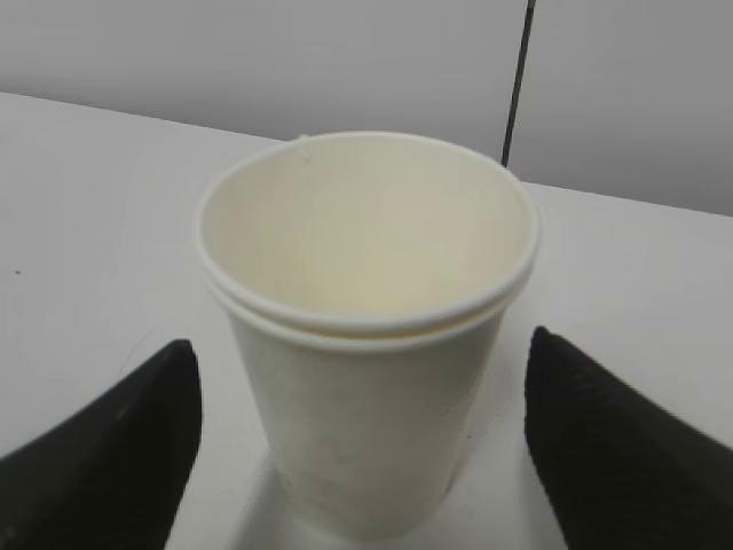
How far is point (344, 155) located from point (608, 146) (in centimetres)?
25.0

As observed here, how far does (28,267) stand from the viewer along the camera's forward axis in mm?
246

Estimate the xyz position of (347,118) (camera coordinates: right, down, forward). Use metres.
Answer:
(-0.014, -0.090, 0.371)

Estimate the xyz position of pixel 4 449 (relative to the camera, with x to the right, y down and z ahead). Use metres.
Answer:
(-0.111, 0.060, 0.172)

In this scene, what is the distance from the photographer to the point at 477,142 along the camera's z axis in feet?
1.18

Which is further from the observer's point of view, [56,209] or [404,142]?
[56,209]

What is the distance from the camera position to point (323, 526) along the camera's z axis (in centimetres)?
15.1

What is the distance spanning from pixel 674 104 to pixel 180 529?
32.1cm

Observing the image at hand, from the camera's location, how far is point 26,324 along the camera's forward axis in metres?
0.22

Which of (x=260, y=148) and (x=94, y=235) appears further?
(x=260, y=148)

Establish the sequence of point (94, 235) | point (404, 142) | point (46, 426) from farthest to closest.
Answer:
point (94, 235), point (46, 426), point (404, 142)

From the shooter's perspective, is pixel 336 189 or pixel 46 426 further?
pixel 46 426

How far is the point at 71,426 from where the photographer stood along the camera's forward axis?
3.13 inches

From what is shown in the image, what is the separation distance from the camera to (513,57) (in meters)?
0.33

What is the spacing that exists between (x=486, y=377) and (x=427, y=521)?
0.184ft

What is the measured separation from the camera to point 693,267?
24.4 cm

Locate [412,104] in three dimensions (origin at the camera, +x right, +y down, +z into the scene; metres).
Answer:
(0.028, -0.094, 0.354)

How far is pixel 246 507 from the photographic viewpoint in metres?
0.16

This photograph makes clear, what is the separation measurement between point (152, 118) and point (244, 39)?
3.22 inches

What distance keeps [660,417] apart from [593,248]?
18.8 cm

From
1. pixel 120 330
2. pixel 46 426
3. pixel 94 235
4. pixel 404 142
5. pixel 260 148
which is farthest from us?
pixel 260 148

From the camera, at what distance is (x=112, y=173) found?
0.32 meters

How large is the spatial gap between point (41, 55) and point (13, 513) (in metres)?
0.43
